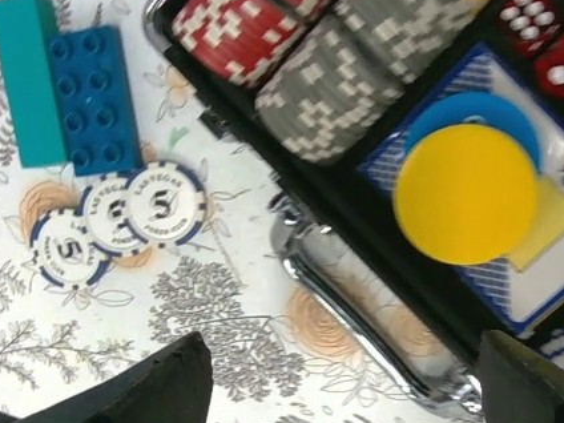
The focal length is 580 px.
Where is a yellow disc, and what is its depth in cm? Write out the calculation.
Location: (464, 194)
Endpoints: (394, 194), (538, 194)
Size in pixels = 538 - 394 = 144 px
True size ≈ 5.0 cm
Depth = focal length * true size / size in pixels = 580 * 5.0 / 144 = 20.1 cm
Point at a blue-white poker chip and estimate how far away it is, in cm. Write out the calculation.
Location: (69, 261)
Endpoints: (41, 218), (88, 285)
Size in pixels = sqrt((88 - 41)^2 + (285 - 218)^2) = 82 px
True size ≈ 4.0 cm
Depth = focal length * true size / size in pixels = 580 * 4.0 / 82 = 28.3 cm
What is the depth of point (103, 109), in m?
0.255
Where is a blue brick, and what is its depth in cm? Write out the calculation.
Location: (85, 53)
Endpoints: (81, 31), (107, 172)
Size in pixels = sqrt((107 - 81)^2 + (172 - 31)^2) = 143 px
True size ≈ 6.2 cm
Depth = focal length * true size / size in pixels = 580 * 6.2 / 143 = 25.1 cm
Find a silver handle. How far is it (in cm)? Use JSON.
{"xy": [446, 397], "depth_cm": 26.1}
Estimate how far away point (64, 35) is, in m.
0.256
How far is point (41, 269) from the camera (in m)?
0.285
